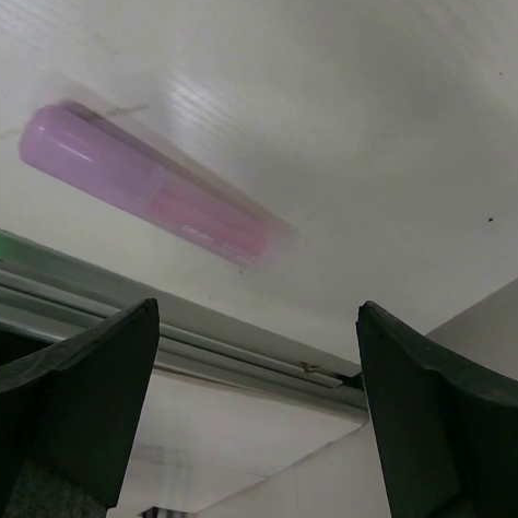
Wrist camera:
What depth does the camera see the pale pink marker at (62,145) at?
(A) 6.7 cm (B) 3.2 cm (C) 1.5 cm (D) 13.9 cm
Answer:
(D)
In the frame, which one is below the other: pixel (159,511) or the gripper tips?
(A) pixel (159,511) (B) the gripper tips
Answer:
(A)
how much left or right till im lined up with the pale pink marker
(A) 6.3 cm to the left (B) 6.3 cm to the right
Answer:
(A)
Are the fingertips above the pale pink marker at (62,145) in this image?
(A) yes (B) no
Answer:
(B)
